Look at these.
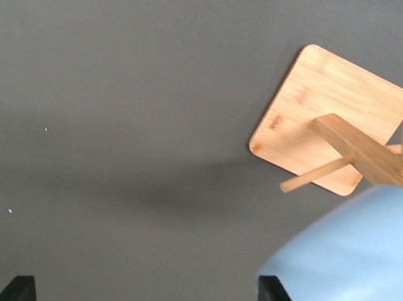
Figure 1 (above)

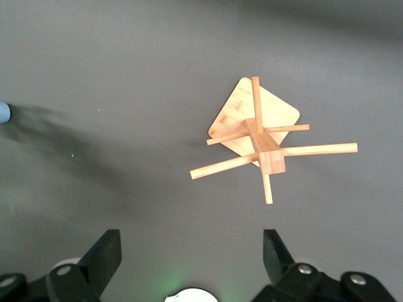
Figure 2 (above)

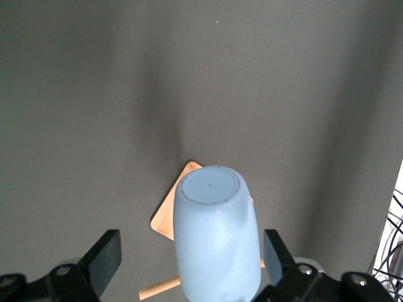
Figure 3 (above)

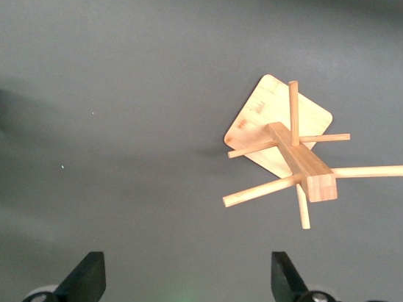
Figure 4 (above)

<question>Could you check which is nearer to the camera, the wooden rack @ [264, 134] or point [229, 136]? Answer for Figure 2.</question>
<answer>the wooden rack @ [264, 134]</answer>
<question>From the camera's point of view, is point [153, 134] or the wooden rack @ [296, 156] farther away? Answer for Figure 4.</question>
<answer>point [153, 134]</answer>
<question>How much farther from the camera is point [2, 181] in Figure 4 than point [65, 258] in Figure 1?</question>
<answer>9.2cm</answer>
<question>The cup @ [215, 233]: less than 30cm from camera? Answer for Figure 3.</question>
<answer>yes</answer>
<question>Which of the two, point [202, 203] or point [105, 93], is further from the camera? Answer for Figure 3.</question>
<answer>point [105, 93]</answer>
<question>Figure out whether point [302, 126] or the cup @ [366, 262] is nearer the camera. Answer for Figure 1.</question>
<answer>the cup @ [366, 262]</answer>
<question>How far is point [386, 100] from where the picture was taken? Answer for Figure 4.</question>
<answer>54.3cm</answer>
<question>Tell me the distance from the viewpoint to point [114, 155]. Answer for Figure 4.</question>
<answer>63.2cm</answer>
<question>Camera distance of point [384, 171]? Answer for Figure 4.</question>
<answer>25.5cm</answer>
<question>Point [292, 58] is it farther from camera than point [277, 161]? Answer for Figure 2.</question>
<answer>yes</answer>
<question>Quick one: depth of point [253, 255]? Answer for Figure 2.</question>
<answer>65.7cm</answer>
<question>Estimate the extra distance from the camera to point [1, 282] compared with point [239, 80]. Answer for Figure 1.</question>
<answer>9.2cm</answer>
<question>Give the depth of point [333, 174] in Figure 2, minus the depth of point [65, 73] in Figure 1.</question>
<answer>8.1cm</answer>
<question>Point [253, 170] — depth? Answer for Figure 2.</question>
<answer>60.7cm</answer>
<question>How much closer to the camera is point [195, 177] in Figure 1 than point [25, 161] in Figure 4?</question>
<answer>11.2cm</answer>
